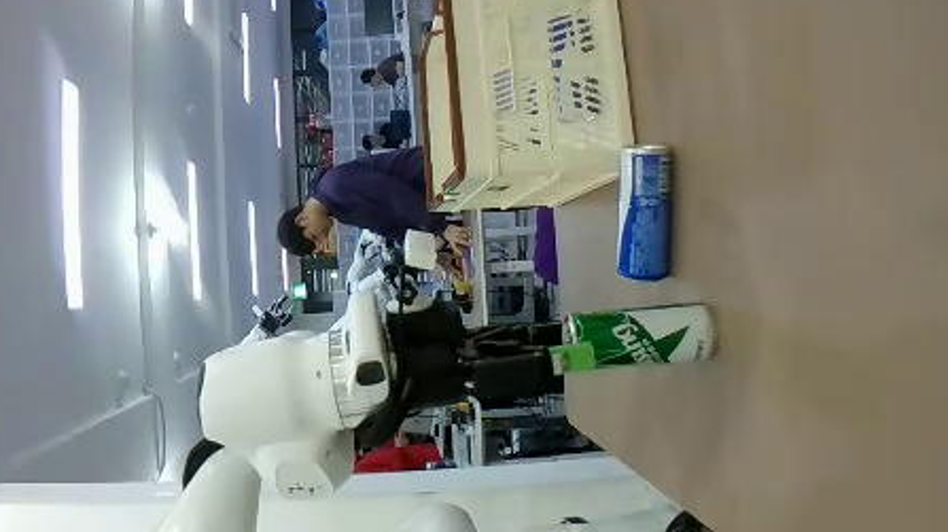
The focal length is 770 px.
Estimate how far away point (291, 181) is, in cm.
634.0
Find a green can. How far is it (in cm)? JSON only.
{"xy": [637, 340], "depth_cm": 64.1}
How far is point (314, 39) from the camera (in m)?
6.31
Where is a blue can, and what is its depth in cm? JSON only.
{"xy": [647, 213], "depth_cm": 71.4}
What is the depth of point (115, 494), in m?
2.06
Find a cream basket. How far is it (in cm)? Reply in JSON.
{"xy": [527, 90], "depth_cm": 80.5}
